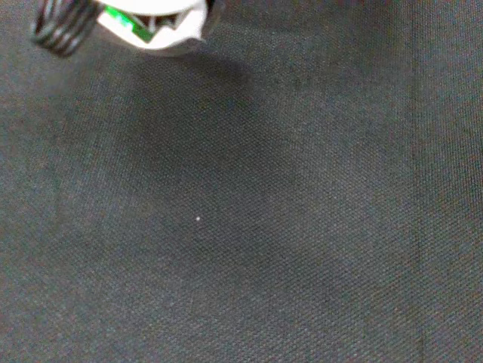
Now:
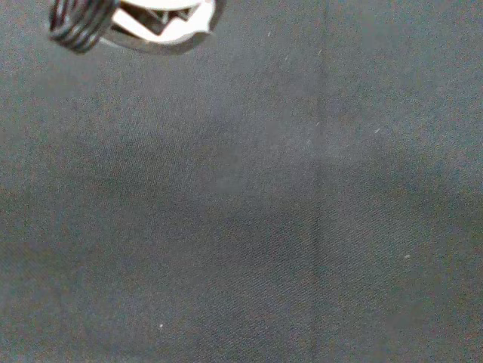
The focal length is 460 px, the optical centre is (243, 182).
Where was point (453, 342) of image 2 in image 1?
out of view
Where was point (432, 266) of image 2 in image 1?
out of view
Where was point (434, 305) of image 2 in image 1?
out of view
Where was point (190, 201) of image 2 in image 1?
[235, 62]
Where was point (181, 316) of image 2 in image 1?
[225, 207]
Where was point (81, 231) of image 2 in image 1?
[86, 95]
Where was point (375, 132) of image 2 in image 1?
out of view
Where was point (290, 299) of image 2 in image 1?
[378, 190]
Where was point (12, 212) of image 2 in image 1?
out of view
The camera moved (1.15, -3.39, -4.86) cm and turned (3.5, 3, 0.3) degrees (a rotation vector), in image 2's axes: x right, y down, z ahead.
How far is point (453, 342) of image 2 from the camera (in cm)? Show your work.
Same point in image 1: out of view, so can't triangulate
Estimated depth ≈ 17.2 cm
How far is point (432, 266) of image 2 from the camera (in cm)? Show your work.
Same point in image 1: out of view, so can't triangulate
Estimated depth ≈ 18.3 cm
